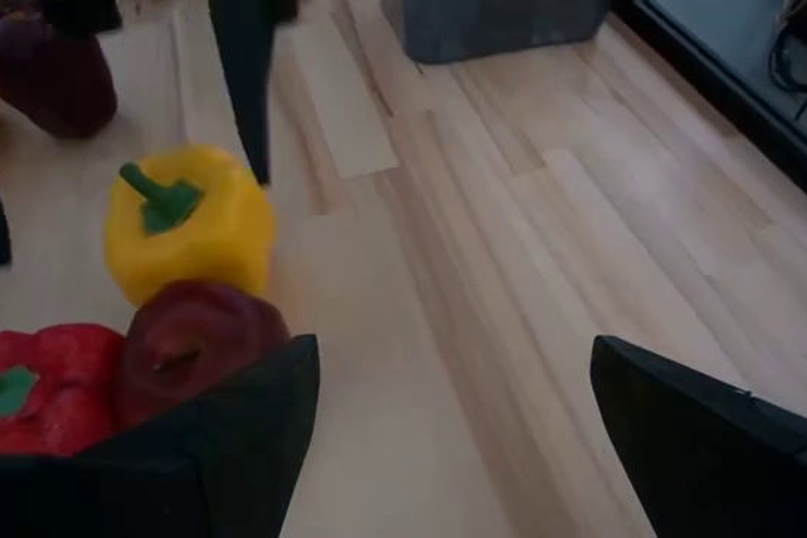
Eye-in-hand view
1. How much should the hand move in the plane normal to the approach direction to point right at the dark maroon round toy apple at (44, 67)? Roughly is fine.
Left 23cm, then up 7cm.
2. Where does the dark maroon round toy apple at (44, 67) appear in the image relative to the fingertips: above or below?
Above.
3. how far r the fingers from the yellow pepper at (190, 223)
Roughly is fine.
Approximately 15cm.
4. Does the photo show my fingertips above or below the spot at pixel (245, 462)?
Above.
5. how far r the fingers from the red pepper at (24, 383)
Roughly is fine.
Approximately 16cm.
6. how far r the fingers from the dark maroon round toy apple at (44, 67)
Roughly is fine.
Approximately 32cm.
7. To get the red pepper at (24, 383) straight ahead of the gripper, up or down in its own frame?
Down.
